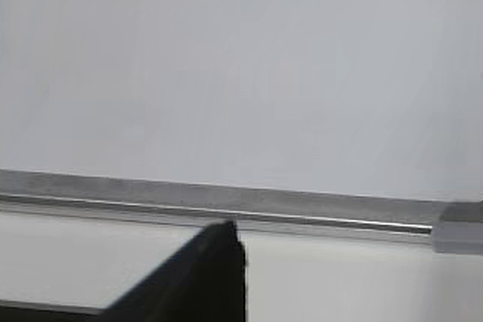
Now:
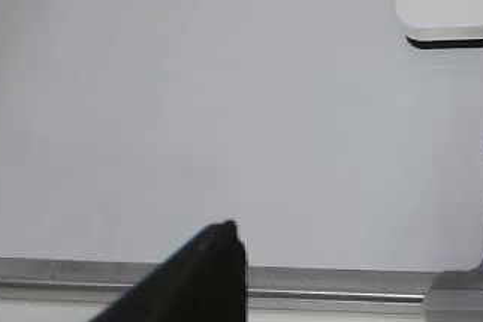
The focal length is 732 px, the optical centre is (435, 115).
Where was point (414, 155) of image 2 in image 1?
[425, 78]
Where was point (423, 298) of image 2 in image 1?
[432, 229]
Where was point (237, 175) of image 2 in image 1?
[238, 95]
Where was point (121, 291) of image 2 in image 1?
[122, 212]
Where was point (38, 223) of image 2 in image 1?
[32, 139]
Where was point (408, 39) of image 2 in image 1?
out of view
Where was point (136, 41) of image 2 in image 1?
out of view
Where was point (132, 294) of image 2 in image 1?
on the gripper
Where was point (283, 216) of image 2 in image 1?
[287, 139]
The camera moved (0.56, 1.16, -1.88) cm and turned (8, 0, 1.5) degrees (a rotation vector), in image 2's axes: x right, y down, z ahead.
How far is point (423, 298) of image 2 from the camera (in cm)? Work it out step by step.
Match in image 1: (432, 229)
Lens distortion: small
Corrected for the turn = (432, 229) rotated by (-8, 0, -1.5) degrees = (436, 337)
Shift in y = 337 - 298 = 39 px
Pixels from centre = 337 - 115 = 222 px
Depth = (focal length * move down - pixels from centre * move ahead) / shift = (732 * 1.16 - 222 * (-1.88)) / 39 = (849.12 - (-417.36)) / 39 = 1266.48 / 39 = 32.5 cm
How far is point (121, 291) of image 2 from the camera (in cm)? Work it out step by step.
Match in image 1: (122, 212)
Lens distortion: small
Corrected for the turn = (122, 212) rotated by (-8, 0, -1.5) degrees = (117, 327)
Shift in y = 327 - 291 = 36 px
Pixels from centre = 327 - 115 = 212 px
Depth = (focal length * move down - pixels from centre * move ahead) / shift = (732 * 1.16 - 212 * (-1.88)) / 36 = (849.12 - (-398.56)) / 36 = 1247.68 / 36 = 34.7 cm
